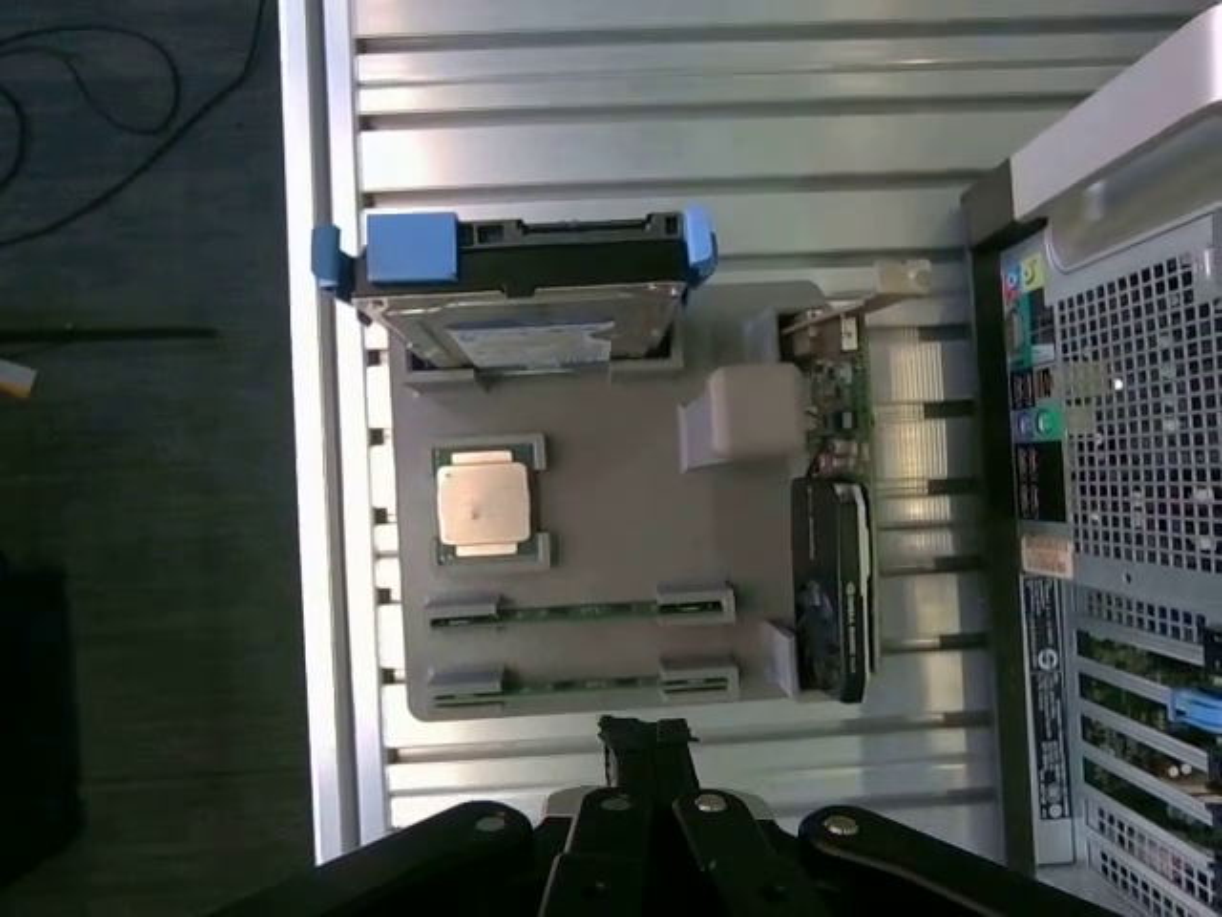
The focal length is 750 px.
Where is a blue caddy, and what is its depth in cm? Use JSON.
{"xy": [518, 289], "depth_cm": 22.3}
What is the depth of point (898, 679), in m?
0.383
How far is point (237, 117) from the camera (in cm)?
123.6
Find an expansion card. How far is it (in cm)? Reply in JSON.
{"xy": [837, 575], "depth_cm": 30.1}
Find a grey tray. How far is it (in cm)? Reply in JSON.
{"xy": [594, 514], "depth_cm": 36.8}
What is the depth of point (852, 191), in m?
0.388
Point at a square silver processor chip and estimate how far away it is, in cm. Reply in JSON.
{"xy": [485, 507], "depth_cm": 35.5}
